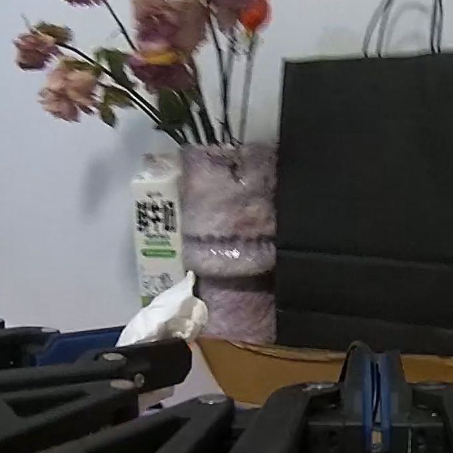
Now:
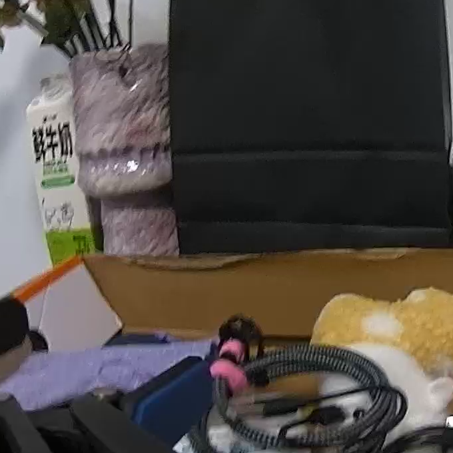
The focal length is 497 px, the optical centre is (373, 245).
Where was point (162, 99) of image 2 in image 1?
[268, 194]
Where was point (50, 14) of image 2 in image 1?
[161, 101]
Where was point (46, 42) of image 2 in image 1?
[159, 128]
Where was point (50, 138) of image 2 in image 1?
[153, 213]
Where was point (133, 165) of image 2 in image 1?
[237, 252]
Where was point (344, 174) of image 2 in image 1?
[431, 284]
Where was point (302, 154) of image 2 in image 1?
[396, 263]
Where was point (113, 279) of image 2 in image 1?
[224, 360]
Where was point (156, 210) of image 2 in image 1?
[254, 293]
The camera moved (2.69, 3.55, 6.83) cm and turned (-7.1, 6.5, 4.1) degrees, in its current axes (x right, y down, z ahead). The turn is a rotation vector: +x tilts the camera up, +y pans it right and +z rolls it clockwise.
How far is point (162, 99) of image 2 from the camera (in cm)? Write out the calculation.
Match in image 1: (268, 194)
Lens distortion: too large to triangulate
Estimated depth: about 45.4 cm
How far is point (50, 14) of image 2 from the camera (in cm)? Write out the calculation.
Match in image 1: (161, 101)
Lens distortion: too large to triangulate
Estimated depth: about 40.6 cm
